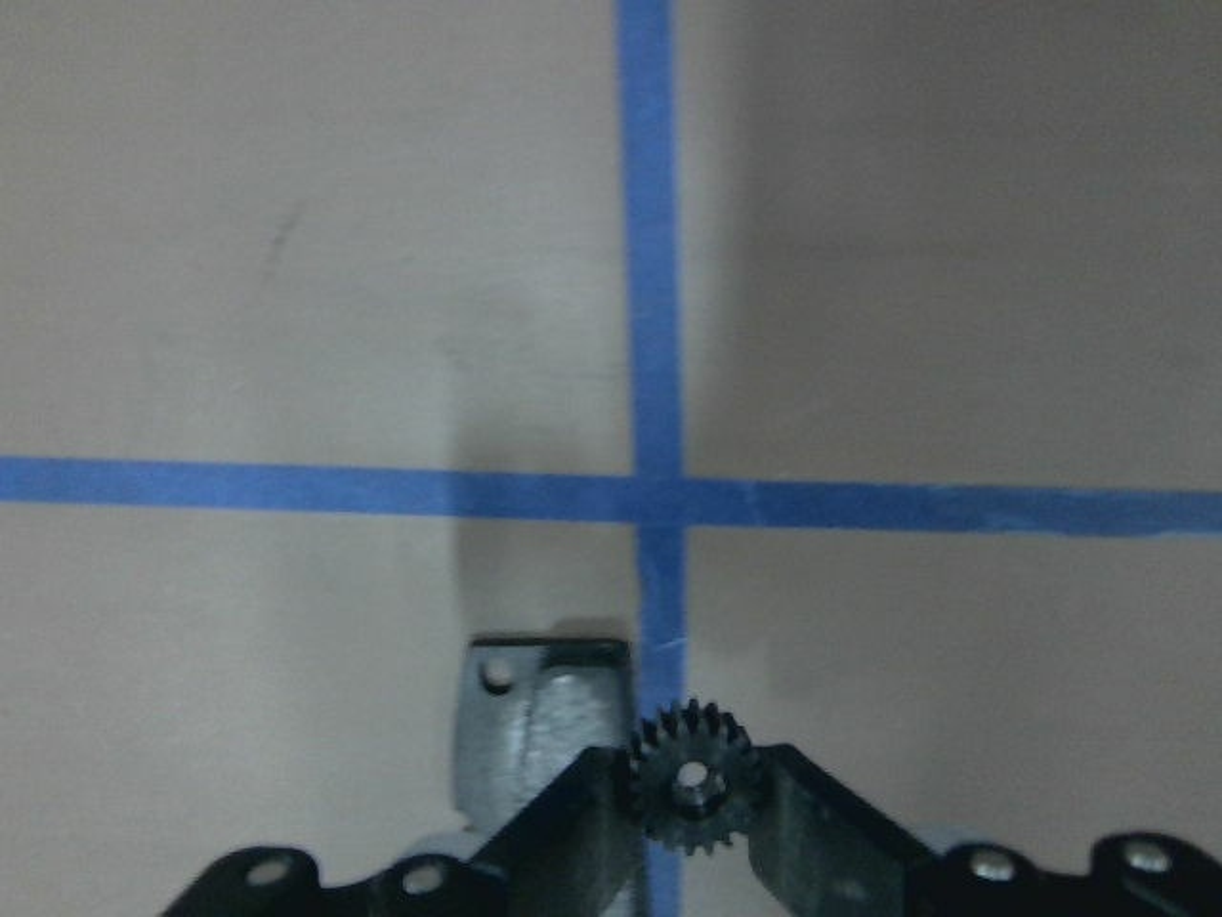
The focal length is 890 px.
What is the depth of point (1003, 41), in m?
0.152
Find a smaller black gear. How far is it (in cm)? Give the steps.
Position in the image: (697, 768)
Opposite edges: (632, 776), (762, 776)
Apparent size = 762 - 632 = 130 px
Real size ≈ 2.0 cm
Distance from the camera = focal length * real size / apparent size = 890 * 2.0 / 130 = 13.7 cm
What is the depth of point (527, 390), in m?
0.173
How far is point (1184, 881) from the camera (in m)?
0.094
